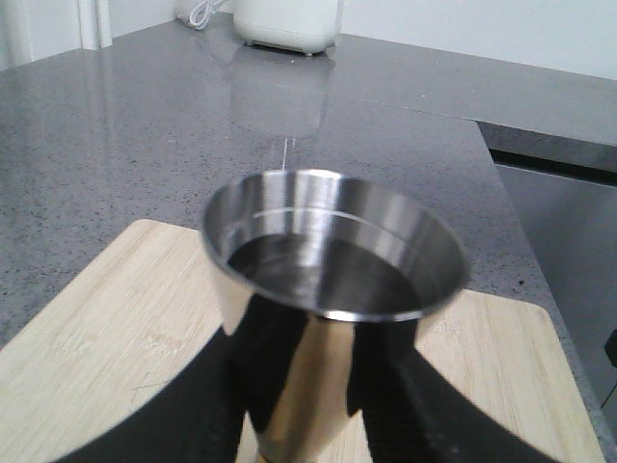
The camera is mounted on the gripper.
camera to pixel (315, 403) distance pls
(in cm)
8.4 centimetres.

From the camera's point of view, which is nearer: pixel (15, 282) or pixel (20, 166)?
Pixel (15, 282).

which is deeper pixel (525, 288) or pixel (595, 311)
Pixel (595, 311).

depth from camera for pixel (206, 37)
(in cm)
95.7 centimetres.

